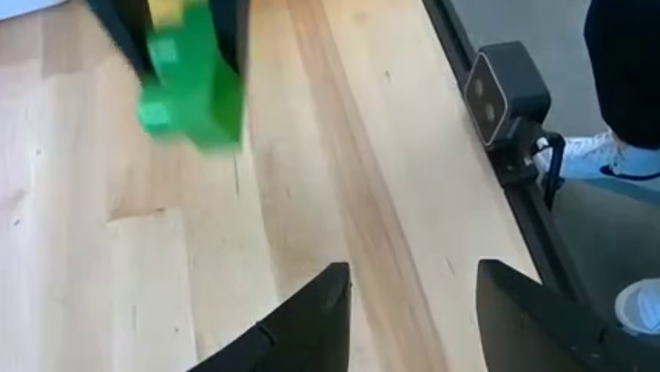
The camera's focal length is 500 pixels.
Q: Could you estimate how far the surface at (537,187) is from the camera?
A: about 0.286 m
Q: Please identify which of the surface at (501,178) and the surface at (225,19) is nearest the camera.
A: the surface at (225,19)
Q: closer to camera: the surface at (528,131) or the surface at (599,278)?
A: the surface at (528,131)
